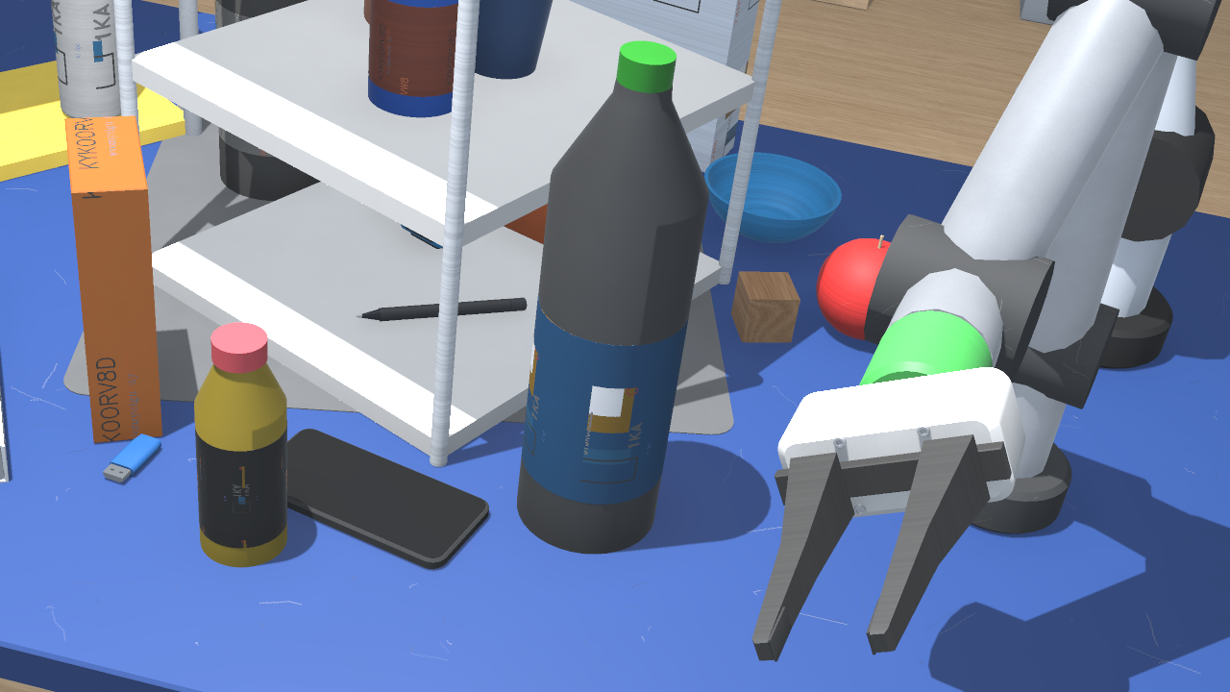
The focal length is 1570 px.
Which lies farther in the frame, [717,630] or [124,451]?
[124,451]

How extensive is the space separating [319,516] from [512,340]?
22.0 centimetres

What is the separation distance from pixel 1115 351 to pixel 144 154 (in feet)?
2.60

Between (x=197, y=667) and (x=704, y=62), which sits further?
(x=704, y=62)

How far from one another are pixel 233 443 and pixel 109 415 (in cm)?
15.9

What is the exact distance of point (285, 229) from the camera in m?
1.20

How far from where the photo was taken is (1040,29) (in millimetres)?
4010

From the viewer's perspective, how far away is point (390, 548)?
3.059 ft

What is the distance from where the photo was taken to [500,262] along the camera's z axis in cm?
119.2

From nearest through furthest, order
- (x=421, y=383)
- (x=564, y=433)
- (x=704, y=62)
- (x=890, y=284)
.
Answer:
1. (x=890, y=284)
2. (x=564, y=433)
3. (x=421, y=383)
4. (x=704, y=62)

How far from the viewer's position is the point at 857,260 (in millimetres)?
1152

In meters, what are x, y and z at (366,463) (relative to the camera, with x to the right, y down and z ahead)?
(-0.157, 0.074, 0.989)

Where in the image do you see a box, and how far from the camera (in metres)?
(114, 276), 0.923 metres

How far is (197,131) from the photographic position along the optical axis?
52.38 inches

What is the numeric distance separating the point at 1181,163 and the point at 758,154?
366 millimetres

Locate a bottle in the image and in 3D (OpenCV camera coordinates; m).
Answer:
[241,451], at (-0.206, 0.058, 0.864)

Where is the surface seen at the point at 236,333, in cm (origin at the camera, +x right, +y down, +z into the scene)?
(-20.6, -0.7, 85.4)

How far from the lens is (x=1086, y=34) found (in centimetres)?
72.5

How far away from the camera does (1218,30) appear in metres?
4.15
